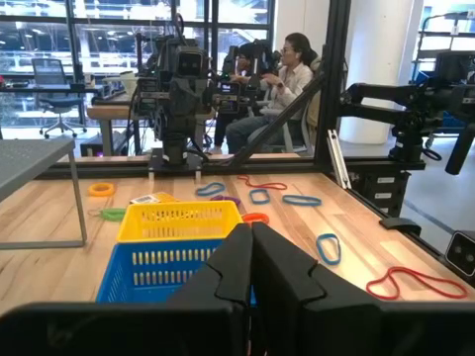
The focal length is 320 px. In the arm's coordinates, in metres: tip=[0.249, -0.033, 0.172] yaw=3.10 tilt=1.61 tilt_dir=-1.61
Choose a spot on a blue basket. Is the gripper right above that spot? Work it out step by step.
Blue basket: at (152, 266)
Going straight down, the gripper lands: below the picture
Gap right in the picture ≈ -0.093 m
Gap up in the picture ≈ 0.231 m
Picture right, in the arm's axes = (cos(yaw), sin(yaw)) = (cos(3.10), sin(3.10)) = (-0.999, 0.042)
Picture up, in the arm's axes = (-sin(yaw), cos(yaw)) = (-0.042, -0.999)
Move = gap right · picture right + gap up · picture up = -0.093 · (-0.999, 0.042) + 0.231 · (-0.042, -0.999) = (0.083, -0.235) m
Goal = tip + move = (0.249, -0.033) + (0.083, -0.235) = (0.332, -0.268) m
Length of the move = √(0.083² + (-0.235)²) = 0.249 m
Lined up (within 0.02 m)? 0.249 ≥ 0.02, so no
